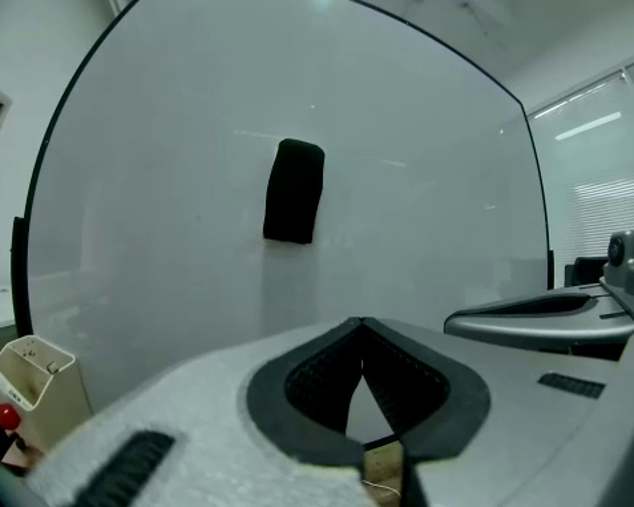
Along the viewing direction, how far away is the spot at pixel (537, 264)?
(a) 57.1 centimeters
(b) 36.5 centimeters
b
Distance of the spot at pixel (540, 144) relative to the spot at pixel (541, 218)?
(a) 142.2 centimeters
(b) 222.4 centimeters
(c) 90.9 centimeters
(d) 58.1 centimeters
a
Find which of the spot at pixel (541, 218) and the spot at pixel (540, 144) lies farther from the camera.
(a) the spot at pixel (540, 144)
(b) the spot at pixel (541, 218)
a
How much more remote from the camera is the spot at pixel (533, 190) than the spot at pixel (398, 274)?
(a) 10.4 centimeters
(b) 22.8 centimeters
a
